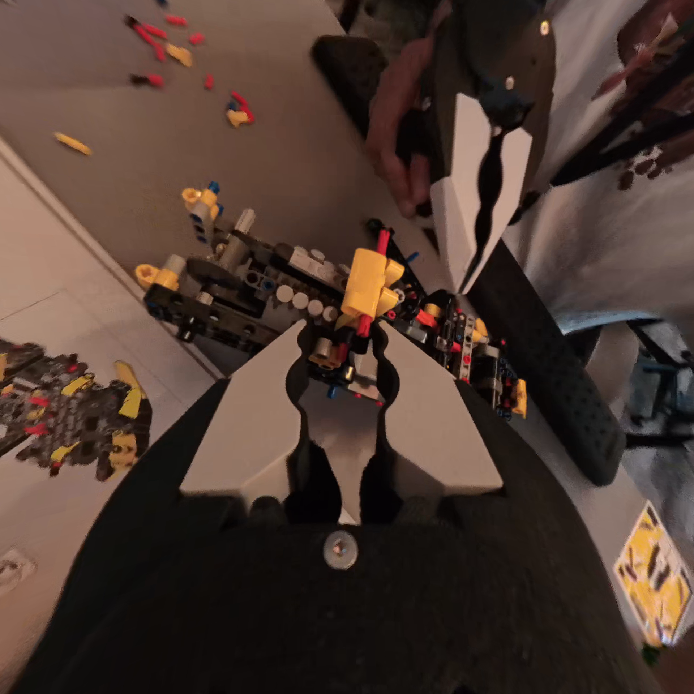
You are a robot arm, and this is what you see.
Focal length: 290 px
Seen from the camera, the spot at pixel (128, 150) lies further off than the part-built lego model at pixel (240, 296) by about 77 mm.
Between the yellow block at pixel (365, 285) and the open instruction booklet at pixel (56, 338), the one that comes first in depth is the yellow block.
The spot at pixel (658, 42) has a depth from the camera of 252 mm.
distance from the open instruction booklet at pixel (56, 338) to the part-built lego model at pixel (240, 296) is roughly 122 mm
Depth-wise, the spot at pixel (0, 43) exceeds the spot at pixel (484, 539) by 144 mm.
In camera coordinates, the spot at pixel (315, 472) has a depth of 212 mm.
